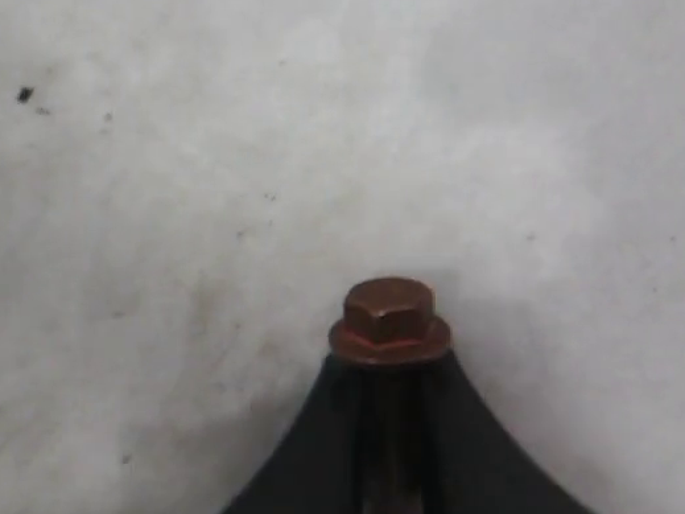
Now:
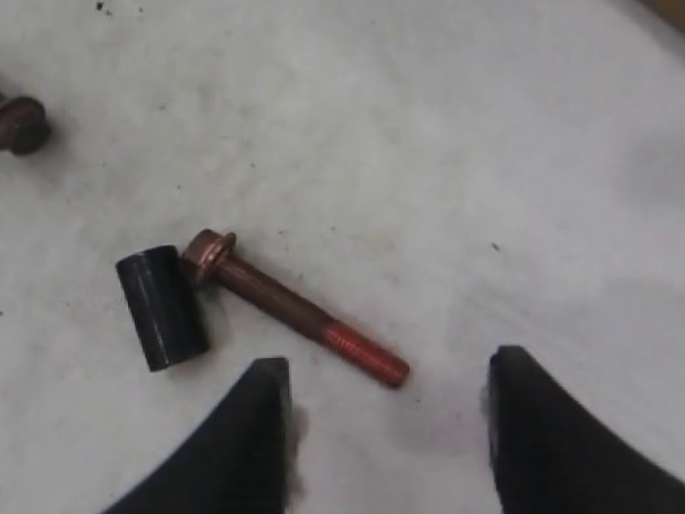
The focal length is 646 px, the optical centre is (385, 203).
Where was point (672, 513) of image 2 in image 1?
on the gripper
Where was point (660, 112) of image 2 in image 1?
out of view
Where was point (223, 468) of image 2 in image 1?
on the gripper
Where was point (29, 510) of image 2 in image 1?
out of view
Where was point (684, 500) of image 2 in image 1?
on the gripper
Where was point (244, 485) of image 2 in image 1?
on the gripper
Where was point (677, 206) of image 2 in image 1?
out of view
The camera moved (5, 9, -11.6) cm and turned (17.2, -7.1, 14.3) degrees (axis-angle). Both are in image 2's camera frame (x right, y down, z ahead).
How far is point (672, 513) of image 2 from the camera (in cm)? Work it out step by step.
Match in image 1: it moves with the camera, so can't triangulate
Depth by eye ≈ 6.8 cm
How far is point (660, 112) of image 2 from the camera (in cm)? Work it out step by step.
Match in image 1: out of view, so can't triangulate
Depth by eye ≈ 20.8 cm
